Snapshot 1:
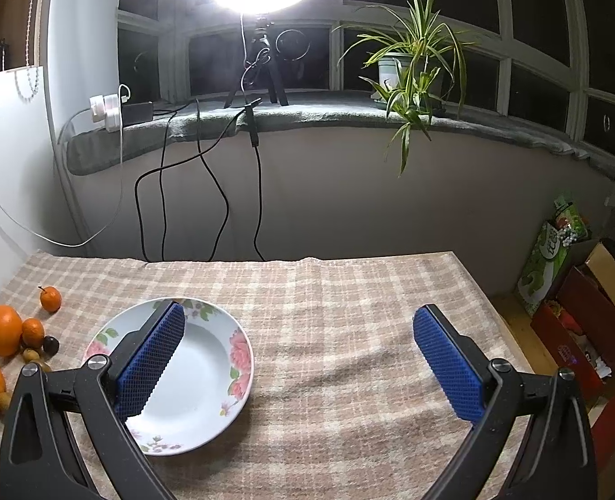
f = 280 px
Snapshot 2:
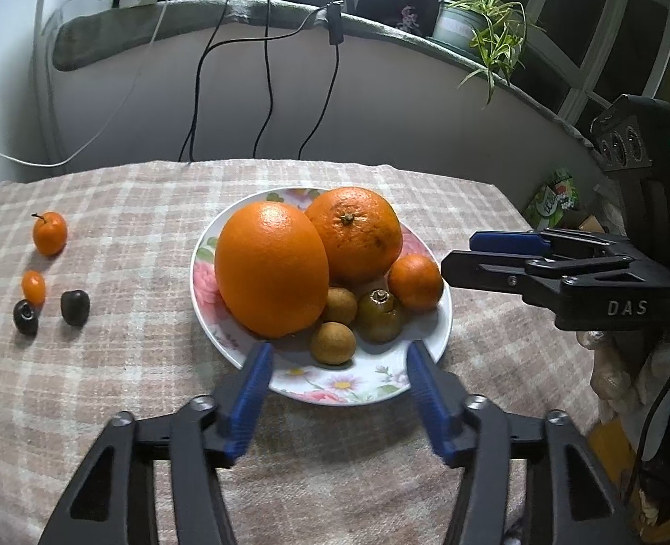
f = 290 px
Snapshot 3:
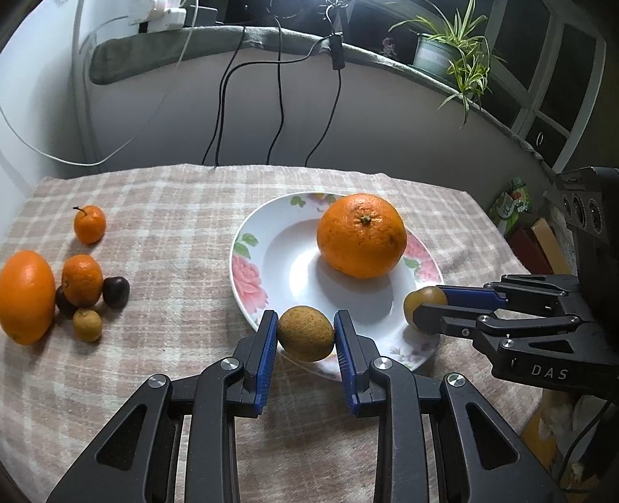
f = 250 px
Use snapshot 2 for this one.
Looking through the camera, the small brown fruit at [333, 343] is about 16 centimetres away.
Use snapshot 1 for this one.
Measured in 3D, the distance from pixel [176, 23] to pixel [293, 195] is 107 centimetres.
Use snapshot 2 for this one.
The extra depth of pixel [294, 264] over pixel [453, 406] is 7 centimetres.
